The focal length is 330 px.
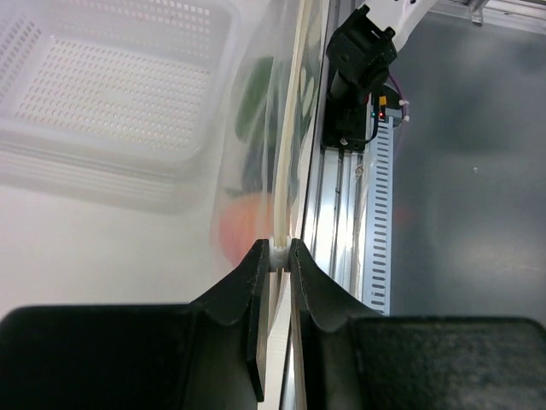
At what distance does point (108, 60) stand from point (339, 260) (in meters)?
0.479

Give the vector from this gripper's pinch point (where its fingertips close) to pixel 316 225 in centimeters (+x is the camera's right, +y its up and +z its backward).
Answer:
(5.4, -1.0, -32.6)

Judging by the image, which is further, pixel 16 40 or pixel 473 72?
pixel 473 72

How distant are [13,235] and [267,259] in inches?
17.96

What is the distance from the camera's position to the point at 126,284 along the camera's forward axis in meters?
0.423

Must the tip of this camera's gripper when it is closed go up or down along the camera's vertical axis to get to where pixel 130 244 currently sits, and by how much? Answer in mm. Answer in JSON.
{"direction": "down", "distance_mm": 33}

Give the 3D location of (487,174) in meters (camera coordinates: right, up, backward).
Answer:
(0.342, 0.050, -0.537)

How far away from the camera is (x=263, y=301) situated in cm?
8.0

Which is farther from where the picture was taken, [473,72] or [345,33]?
[473,72]

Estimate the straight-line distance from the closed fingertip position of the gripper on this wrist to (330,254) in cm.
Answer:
32.6

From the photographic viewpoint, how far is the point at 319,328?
0.142 feet

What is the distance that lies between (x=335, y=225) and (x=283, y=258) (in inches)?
13.88

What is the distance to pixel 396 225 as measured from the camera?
0.489m

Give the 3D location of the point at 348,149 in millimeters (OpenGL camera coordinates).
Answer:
(111, 88, -519)

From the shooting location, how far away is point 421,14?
41.3cm

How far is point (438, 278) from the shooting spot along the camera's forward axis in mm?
469

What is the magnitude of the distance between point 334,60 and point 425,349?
47.5cm

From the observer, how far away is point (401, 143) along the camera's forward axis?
1.770 feet

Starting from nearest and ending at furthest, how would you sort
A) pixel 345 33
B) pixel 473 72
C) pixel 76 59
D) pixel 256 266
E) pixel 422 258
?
pixel 256 266, pixel 345 33, pixel 422 258, pixel 76 59, pixel 473 72

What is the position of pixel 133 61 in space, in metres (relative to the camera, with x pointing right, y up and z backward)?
(-0.234, 0.234, -0.536)

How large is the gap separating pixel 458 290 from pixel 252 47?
1.671 ft

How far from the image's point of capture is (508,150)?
55.8 centimetres

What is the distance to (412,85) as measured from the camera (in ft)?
1.922

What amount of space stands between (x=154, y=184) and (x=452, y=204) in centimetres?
44.7

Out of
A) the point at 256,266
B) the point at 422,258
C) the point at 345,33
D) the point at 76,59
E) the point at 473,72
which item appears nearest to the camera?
the point at 256,266

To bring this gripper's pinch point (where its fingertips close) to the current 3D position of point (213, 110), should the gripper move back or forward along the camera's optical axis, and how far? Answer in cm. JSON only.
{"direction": "forward", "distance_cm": 26.5}

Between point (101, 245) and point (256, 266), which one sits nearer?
point (256, 266)
